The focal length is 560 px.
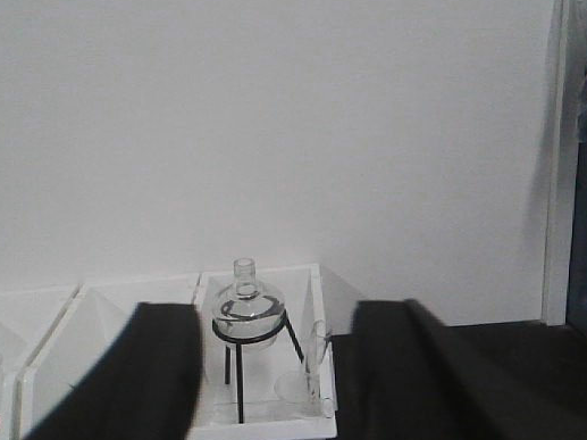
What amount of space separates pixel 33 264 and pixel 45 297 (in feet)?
0.156

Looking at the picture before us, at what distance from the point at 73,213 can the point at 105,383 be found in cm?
69.0

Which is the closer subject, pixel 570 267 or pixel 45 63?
pixel 45 63

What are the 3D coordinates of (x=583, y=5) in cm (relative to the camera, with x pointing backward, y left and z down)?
(-61.7, -31.6, -23.5)

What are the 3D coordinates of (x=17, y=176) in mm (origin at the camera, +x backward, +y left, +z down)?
(-706, 351, -55)

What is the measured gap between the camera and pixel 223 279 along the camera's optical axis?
2.472 feet

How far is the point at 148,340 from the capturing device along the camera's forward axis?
9.8 cm

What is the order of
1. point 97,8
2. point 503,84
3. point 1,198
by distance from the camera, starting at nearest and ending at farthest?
1. point 97,8
2. point 503,84
3. point 1,198

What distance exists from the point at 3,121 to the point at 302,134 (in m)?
0.368

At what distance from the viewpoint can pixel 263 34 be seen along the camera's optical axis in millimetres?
646

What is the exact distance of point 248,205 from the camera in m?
0.726

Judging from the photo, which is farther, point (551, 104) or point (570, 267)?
point (570, 267)

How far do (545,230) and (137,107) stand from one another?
0.542 m

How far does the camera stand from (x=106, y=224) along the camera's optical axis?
2.405ft

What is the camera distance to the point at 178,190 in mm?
716

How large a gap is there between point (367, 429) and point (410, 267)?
0.675m

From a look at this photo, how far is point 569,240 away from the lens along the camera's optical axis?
73.6cm

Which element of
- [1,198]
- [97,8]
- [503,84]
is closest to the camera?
[97,8]

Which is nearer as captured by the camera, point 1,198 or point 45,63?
point 45,63

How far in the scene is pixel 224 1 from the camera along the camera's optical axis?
0.632 meters

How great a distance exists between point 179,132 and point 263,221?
157 mm

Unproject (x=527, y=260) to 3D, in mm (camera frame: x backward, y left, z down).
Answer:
(-760, -309, 53)

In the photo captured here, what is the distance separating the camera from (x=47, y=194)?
28.19 inches
